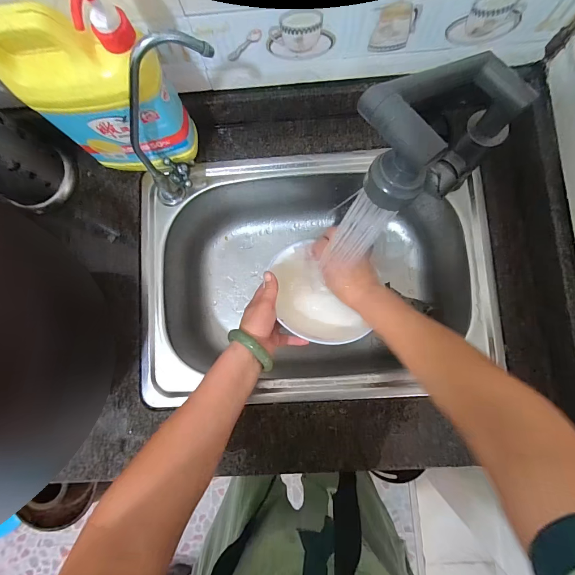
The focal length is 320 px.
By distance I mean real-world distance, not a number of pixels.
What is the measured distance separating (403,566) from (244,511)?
0.793ft

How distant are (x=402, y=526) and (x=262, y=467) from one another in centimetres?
96.2

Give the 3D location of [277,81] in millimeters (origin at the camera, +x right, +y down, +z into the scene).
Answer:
(-14, -281, 429)

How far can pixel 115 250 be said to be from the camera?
0.479m

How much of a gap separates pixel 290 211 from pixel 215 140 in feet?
0.613

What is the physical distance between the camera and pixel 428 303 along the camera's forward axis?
1.825 ft

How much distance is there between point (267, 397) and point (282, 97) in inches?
16.81

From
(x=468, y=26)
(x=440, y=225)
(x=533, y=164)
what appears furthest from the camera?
(x=440, y=225)

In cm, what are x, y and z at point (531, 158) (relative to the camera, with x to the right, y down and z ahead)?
(32.5, -17.2, 41.9)

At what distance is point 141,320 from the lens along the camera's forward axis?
46.2 centimetres

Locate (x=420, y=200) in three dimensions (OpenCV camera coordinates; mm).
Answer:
(229, -151, 544)

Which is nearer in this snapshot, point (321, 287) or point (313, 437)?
point (313, 437)

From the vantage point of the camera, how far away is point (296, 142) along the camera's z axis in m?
0.483

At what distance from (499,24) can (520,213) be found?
22.8cm

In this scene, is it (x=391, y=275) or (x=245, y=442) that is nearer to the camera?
(x=245, y=442)

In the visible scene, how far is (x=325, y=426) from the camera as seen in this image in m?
0.432

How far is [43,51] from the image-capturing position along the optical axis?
0.290m

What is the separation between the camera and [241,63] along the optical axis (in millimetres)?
399

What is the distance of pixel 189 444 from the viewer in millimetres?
307

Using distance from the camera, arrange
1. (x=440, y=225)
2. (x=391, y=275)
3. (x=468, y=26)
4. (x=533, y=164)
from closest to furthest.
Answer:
(x=468, y=26)
(x=533, y=164)
(x=440, y=225)
(x=391, y=275)

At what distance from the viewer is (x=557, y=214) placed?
0.401 metres

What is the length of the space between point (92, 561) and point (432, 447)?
385mm

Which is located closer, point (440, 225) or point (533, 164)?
point (533, 164)
